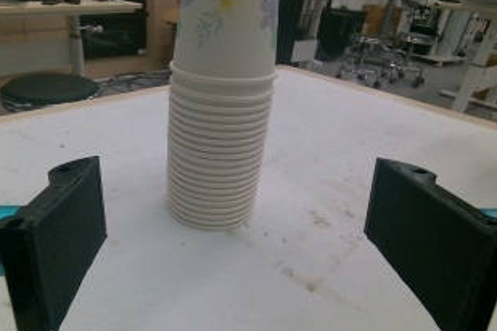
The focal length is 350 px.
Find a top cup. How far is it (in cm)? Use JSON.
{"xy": [225, 32], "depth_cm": 19.9}
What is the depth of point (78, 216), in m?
0.084
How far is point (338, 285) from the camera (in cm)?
22.4
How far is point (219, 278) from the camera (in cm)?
22.2
